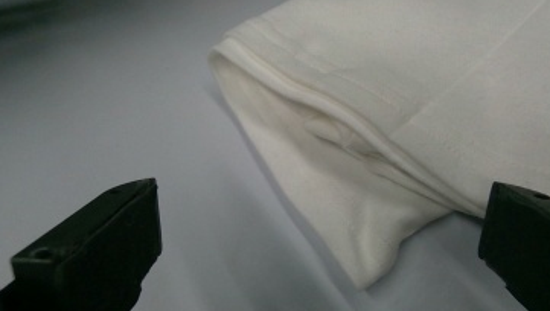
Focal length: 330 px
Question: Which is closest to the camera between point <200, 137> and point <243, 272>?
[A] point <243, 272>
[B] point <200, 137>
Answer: [A]

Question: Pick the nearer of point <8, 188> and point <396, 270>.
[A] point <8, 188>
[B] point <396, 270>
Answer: [B]

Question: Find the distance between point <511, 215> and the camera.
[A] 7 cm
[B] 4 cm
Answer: [A]

